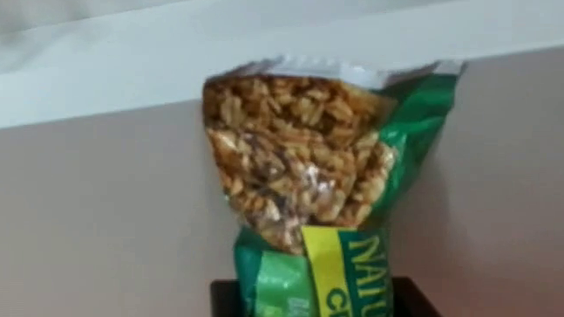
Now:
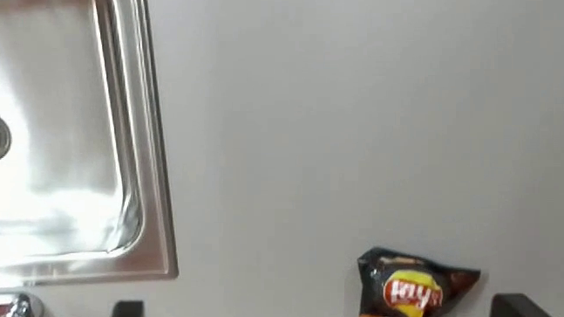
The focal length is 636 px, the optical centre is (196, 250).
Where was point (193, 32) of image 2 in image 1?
out of view
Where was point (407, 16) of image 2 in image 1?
out of view
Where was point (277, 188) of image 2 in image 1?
out of view
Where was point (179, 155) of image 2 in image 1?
out of view
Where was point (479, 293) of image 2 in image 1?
out of view
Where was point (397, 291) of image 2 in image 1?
out of view
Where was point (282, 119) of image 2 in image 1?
out of view
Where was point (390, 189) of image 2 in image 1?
out of view
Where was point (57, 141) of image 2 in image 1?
out of view
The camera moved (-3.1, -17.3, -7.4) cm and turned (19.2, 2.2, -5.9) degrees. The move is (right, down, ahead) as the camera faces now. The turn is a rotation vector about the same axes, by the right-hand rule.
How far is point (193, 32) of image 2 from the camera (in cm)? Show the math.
Match in image 1: out of view, so can't triangulate
Depth ~ 61.3 cm
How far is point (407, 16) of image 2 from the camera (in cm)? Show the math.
Match in image 1: out of view, so can't triangulate
Depth ~ 59.3 cm
